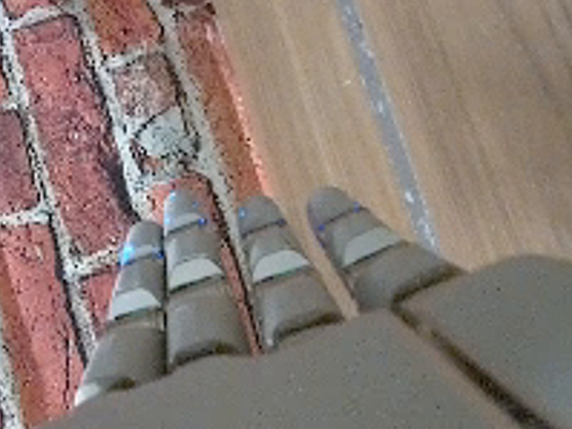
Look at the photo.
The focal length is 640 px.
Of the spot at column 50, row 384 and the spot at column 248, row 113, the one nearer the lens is the spot at column 50, row 384.
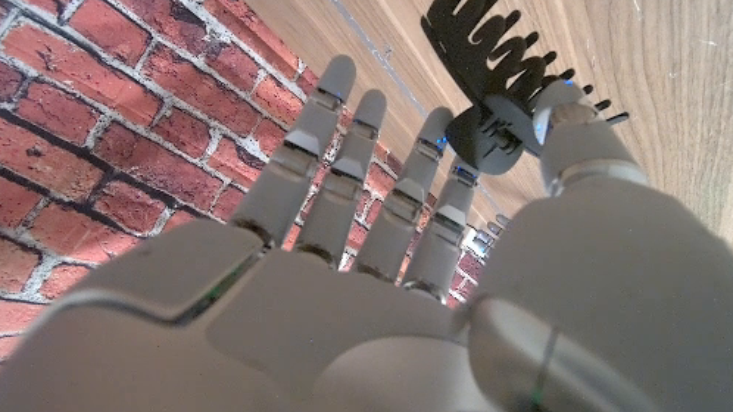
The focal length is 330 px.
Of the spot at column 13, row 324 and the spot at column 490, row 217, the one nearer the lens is the spot at column 13, row 324.
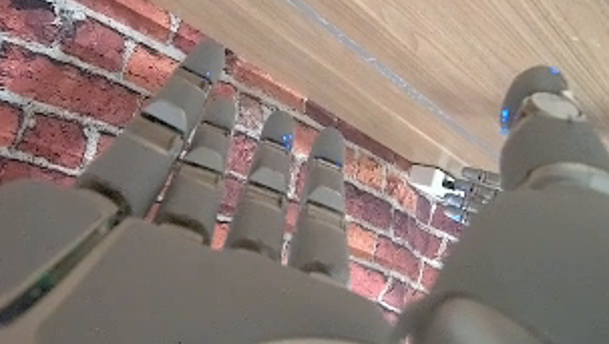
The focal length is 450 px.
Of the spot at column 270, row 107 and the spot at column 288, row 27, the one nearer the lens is the spot at column 288, row 27.
